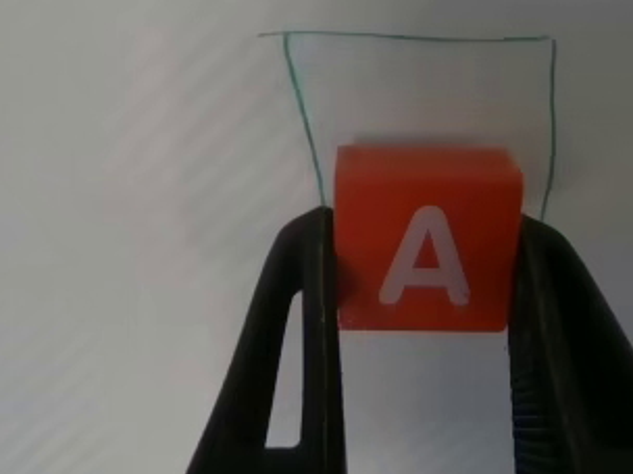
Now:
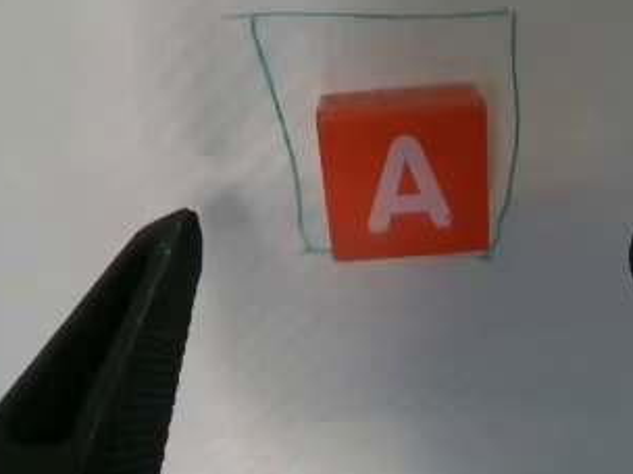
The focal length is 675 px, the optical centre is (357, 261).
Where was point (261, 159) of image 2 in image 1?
[286, 184]
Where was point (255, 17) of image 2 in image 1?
[288, 36]
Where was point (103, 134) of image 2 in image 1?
[121, 154]
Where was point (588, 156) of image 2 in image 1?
[625, 190]
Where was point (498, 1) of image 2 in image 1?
[540, 28]
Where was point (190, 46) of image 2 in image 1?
[217, 66]
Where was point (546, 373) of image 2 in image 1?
hidden
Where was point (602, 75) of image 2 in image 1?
out of view
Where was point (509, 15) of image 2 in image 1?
[549, 41]
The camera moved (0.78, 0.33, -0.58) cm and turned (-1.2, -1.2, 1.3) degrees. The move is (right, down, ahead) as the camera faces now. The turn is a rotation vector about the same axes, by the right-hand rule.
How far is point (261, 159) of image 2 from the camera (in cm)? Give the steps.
In image 1: (286, 184)
Lens distortion: small
Without the rotation = (286, 184) rotated by (1.2, 1.2, -1.3) degrees = (298, 171)
Disparity in x = 298 - 261 = 37 px
Pixels from centre = 298 - 357 = -59 px
Depth = (focal length * move right - pixels from centre * move ahead) / disparity = (675 * 0.78 - (-59) * (-0.58)) / 37 = (526.5 - 34.22) / 37 = 492.28 / 37 = 13.3 cm
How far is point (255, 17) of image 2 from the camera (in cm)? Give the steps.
In image 1: (288, 36)
Lens distortion: small
Without the rotation = (288, 36) rotated by (1.2, 1.2, -1.3) degrees = (297, 22)
Disparity in x = 297 - 255 = 42 px
Pixels from centre = 297 - 357 = -60 px
Depth = (focal length * move right - pixels from centre * move ahead) / disparity = (675 * 0.78 - (-60) * (-0.58)) / 42 = (526.5 - 34.8) / 42 = 491.7 / 42 = 11.7 cm
